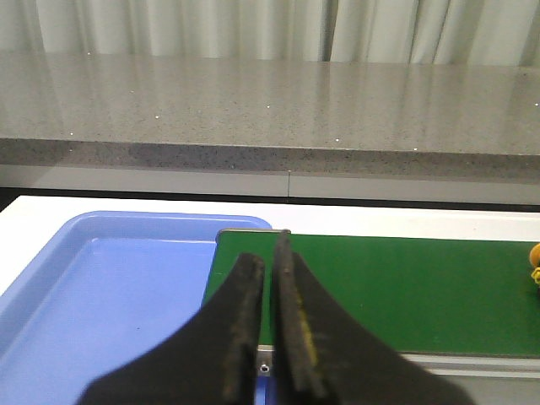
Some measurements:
The camera's distance to the point at <485, 356> comes out to 0.310 m.
A straight line from the point at <518, 13> to the point at <259, 245> would be 1.050 m long.
The point at <197, 278> lies at a distance from the point at <399, 250> of about 0.225 m.
